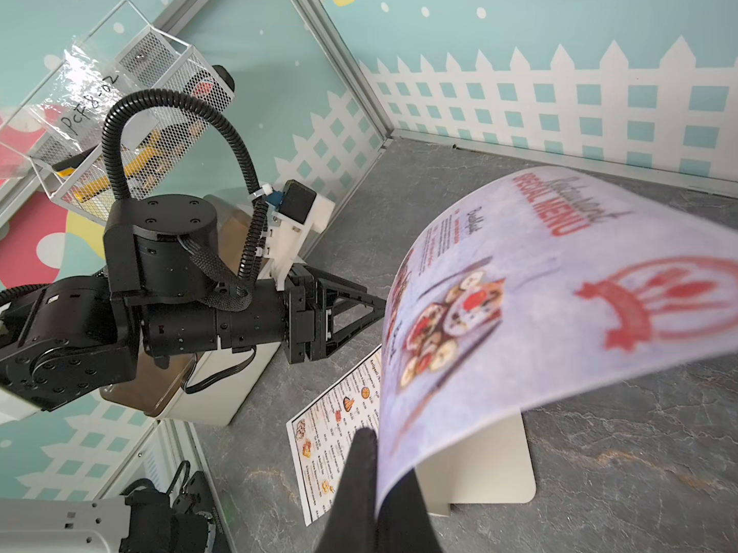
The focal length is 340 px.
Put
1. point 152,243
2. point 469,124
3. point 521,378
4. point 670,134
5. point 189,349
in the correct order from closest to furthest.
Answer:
point 521,378
point 152,243
point 189,349
point 670,134
point 469,124

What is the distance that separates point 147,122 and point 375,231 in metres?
0.39

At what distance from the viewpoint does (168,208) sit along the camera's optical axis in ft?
0.85

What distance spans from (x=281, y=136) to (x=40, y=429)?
0.67 meters

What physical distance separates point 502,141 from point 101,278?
0.62m

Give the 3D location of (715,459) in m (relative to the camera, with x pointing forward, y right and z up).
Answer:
(0.302, 0.304, -0.149)

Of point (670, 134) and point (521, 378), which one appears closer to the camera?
point (521, 378)

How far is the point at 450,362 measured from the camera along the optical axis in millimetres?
72

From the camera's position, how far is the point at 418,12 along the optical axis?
0.51 m

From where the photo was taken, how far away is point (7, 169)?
462 millimetres

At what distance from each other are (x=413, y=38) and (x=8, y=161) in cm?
60.6

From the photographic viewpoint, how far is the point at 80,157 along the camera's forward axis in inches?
16.49

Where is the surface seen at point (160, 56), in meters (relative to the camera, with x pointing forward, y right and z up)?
(0.495, -0.304, 0.300)

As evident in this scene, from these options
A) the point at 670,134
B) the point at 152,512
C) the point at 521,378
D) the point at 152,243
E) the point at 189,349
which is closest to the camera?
the point at 521,378

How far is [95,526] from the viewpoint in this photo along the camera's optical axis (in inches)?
16.28

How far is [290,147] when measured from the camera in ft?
2.38

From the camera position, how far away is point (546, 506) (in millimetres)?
351

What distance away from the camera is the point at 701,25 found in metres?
0.31

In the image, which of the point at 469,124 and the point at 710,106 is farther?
the point at 469,124

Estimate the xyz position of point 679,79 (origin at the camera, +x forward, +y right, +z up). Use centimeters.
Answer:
(35.7, 33.9, 20.1)

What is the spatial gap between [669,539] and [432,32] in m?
0.63

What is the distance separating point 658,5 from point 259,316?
47.1 centimetres
